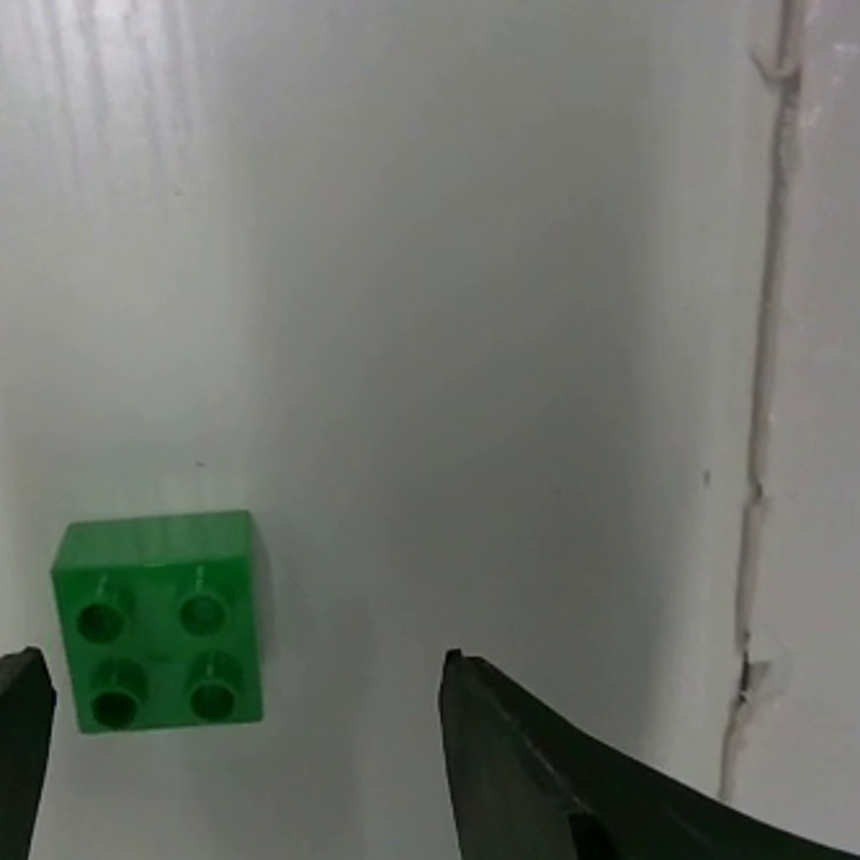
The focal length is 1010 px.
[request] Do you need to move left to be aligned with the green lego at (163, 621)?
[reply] Yes.
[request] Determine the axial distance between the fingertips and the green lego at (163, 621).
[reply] 14 mm.
